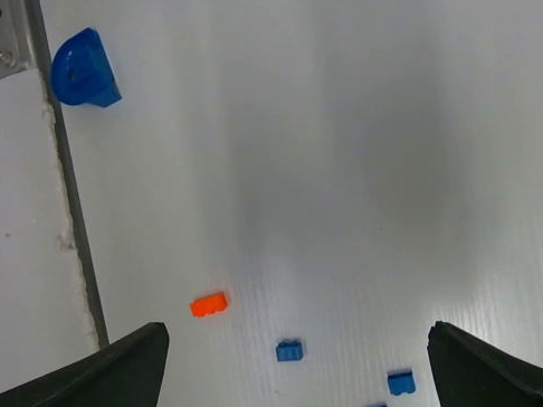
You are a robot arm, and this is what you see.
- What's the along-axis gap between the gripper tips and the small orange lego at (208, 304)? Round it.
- 10 cm or so.
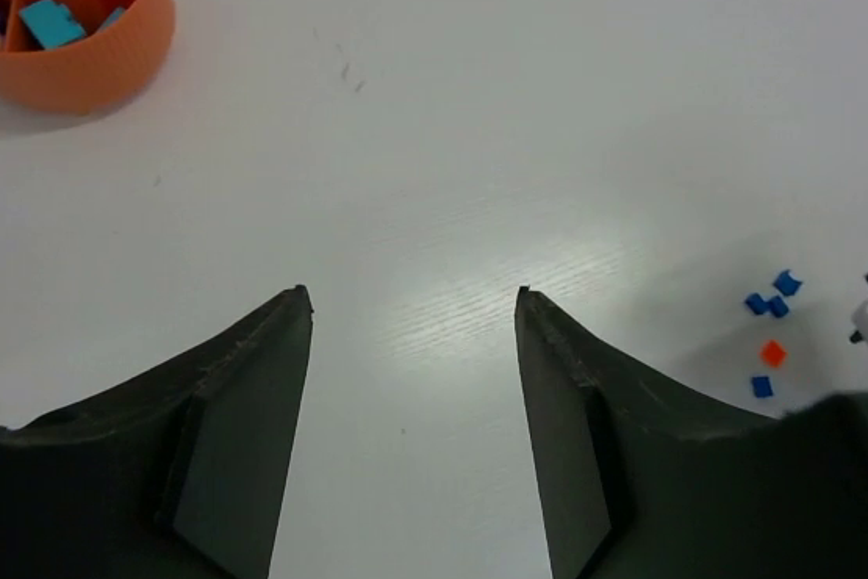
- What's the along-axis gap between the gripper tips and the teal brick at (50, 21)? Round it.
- 24 cm or so.
